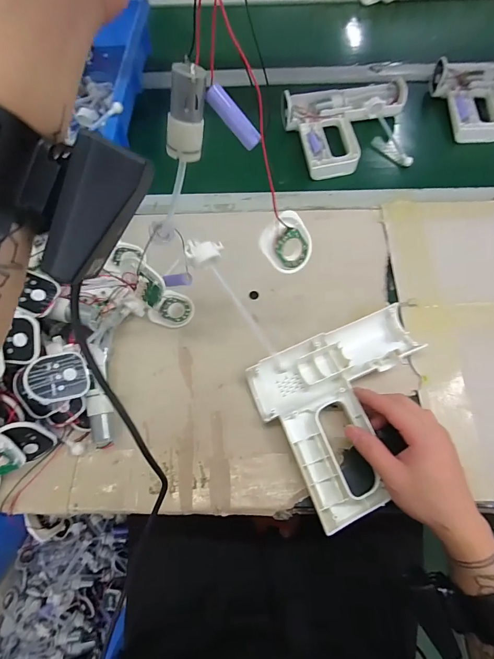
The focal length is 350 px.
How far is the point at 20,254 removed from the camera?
0.173 metres

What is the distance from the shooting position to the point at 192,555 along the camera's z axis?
484mm

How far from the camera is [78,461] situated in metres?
0.390

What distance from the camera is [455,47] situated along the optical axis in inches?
41.48

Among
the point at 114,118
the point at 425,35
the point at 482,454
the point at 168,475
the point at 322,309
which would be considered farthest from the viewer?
the point at 425,35

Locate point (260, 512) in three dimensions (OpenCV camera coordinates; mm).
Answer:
(14, 188, 365)

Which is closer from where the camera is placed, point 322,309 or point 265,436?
point 265,436

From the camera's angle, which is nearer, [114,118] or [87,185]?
[87,185]

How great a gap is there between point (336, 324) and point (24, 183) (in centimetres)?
39.4

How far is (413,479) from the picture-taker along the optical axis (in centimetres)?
31.5

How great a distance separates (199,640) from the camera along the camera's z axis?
0.394 m

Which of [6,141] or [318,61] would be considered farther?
[318,61]

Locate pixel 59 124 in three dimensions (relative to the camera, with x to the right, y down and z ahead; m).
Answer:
(-0.086, -0.094, 0.162)

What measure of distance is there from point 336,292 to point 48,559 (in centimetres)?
101.8

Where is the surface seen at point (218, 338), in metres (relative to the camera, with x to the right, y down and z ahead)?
(-0.037, 0.011, 0.450)

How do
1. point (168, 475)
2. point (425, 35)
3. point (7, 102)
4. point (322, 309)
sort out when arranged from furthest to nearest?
point (425, 35) → point (322, 309) → point (168, 475) → point (7, 102)

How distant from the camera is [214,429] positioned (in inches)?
15.95

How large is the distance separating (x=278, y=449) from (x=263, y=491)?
4.5 centimetres

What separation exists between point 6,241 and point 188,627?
1.511ft

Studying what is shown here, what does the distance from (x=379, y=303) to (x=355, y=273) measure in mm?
52

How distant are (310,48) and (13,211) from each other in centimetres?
117.2

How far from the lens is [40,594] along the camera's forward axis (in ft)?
2.953

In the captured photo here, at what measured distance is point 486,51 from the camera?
1.094 m
